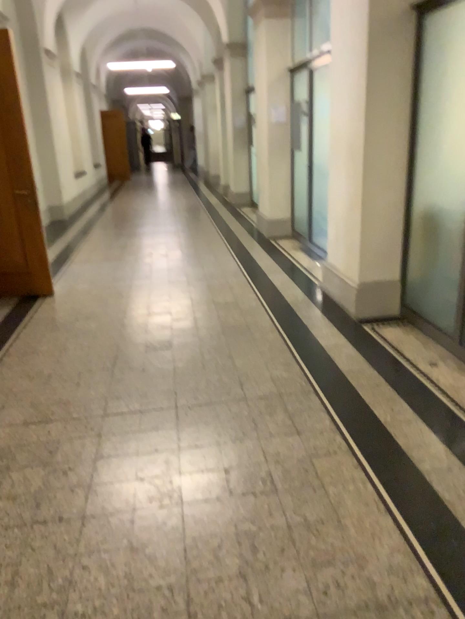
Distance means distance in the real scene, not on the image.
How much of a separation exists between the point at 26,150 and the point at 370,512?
4.28m

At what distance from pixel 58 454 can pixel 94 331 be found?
1684 mm

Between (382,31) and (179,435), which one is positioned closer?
(179,435)

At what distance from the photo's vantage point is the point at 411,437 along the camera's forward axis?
250 centimetres

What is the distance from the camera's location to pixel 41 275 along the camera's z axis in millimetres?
4926

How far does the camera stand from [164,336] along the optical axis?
3.91 m

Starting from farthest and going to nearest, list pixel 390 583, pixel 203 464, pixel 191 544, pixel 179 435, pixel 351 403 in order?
pixel 351 403, pixel 179 435, pixel 203 464, pixel 191 544, pixel 390 583

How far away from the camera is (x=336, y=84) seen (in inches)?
156

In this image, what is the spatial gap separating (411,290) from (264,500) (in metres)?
2.46

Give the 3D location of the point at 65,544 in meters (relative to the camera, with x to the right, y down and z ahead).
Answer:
(-0.64, 0.90, 1.95)

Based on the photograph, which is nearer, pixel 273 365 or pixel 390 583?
pixel 390 583

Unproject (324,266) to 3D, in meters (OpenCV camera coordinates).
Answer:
(0.87, -0.40, 4.91)

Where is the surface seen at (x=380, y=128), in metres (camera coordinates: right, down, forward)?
(1.04, -1.28, 3.65)

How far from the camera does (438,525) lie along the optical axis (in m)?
1.96

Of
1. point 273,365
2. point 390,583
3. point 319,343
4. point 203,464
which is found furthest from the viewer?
point 319,343

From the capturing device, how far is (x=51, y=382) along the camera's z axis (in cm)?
327

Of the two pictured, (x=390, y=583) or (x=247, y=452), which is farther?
(x=247, y=452)

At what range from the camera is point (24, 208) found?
15.5 feet

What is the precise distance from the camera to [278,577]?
5.77ft

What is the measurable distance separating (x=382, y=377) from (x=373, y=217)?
4.38 ft

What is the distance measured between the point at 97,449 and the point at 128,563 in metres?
0.77

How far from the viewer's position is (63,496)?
7.26 feet

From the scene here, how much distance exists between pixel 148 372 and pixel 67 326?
1.24 meters
